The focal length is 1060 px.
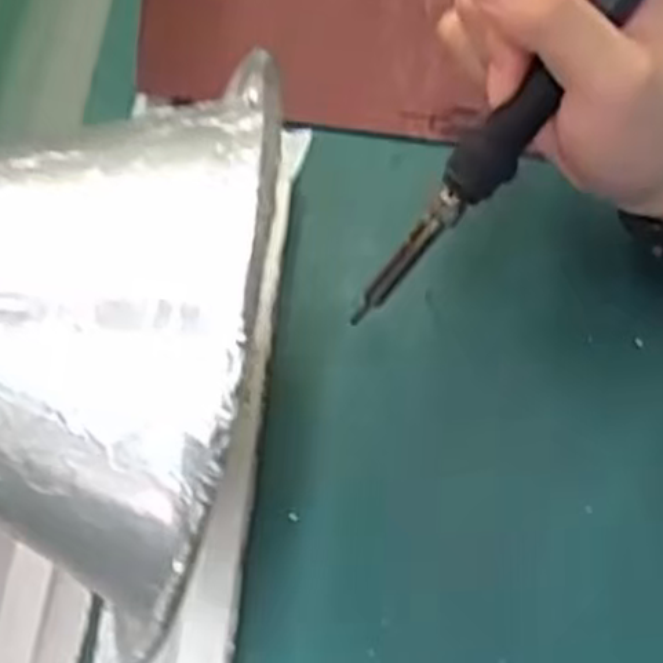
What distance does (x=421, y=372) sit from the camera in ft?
1.388

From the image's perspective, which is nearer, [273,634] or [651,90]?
[651,90]

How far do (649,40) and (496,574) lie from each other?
206mm

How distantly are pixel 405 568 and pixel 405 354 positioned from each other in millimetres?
83

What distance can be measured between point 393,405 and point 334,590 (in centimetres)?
7.4

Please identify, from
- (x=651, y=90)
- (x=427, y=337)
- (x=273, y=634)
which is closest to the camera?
(x=651, y=90)

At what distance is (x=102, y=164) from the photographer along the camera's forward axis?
27.7 centimetres

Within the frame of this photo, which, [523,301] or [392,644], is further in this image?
[523,301]

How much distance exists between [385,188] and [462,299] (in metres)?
0.056

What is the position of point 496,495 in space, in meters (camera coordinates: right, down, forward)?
(0.066, 0.065, 0.419)

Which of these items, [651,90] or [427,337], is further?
[427,337]

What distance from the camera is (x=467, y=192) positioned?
353 millimetres

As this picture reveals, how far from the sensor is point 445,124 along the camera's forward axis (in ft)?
1.488

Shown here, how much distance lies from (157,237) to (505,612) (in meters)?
0.214

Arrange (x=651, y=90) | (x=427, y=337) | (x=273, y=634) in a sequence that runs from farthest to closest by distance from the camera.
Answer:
(x=427, y=337) > (x=273, y=634) > (x=651, y=90)

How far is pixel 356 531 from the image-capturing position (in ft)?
1.324

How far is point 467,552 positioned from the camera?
0.411 meters

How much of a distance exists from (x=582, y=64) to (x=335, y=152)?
0.153 metres

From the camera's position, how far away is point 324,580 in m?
0.396

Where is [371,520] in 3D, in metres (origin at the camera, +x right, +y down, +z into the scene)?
(0.016, 0.073, 0.406)

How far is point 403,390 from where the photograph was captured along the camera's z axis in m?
0.419

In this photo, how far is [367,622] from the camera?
0.395 metres

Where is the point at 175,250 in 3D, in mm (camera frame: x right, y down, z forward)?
(-40, -21, 281)
